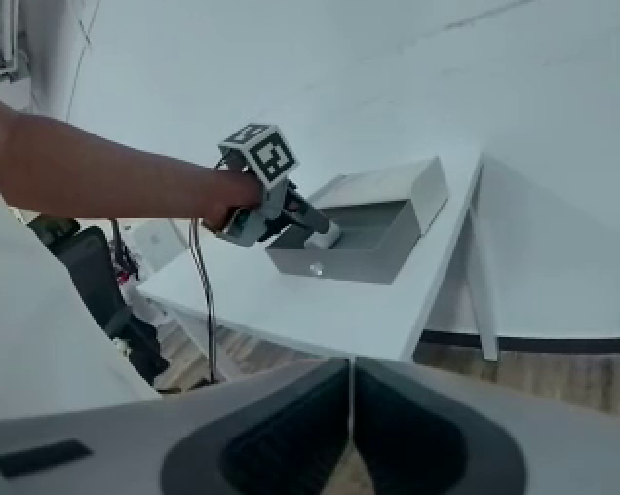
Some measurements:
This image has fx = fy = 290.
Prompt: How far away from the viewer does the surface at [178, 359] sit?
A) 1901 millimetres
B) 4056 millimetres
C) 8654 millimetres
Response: A

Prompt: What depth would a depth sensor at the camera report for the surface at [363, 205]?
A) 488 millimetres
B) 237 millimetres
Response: A

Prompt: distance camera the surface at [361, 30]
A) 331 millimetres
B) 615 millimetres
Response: B

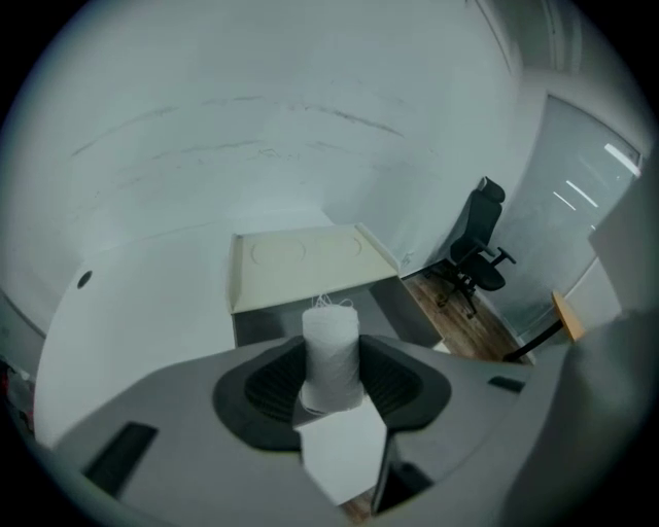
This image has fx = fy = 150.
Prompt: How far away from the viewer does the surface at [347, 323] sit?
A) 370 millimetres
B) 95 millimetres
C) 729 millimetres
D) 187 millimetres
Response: B

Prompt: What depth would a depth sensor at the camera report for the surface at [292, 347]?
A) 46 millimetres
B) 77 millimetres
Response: B

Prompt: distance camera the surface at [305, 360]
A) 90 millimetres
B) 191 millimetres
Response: A

